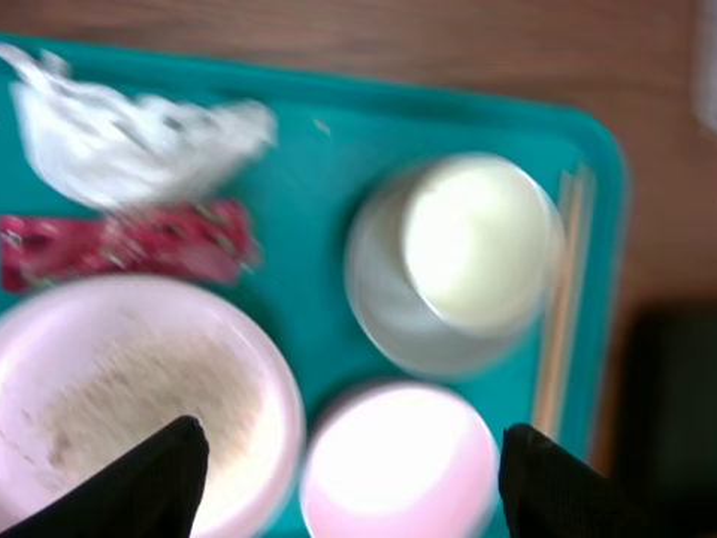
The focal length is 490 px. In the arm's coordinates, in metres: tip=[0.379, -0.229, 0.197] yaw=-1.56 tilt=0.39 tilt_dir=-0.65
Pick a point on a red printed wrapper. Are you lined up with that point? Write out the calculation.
Red printed wrapper: pixel (185, 241)
Where the gripper would land: (270, 275)
Offset right in the image ≈ -0.045 m
Offset up in the image ≈ 0.023 m
Image right, in the arm's axes = (cos(yaw), sin(yaw)) = (cos(-1.56), sin(-1.56)) = (0.011, -1.000)
Image up, in the arm's axes = (-sin(yaw), cos(yaw)) = (1.000, 0.011)
Move = offset right · image right + offset up · image up = -0.045 · (0.011, -1.000) + 0.023 · (1.000, 0.011) = (0.023, 0.045) m
New position = tip + move = (0.379, -0.229) + (0.023, 0.045) = (0.402, -0.184) m
Distance to move = √(0.023² + 0.045²) = 0.051 m
Lined up (within 0.02 m)? 0.051 ≥ 0.02, so no
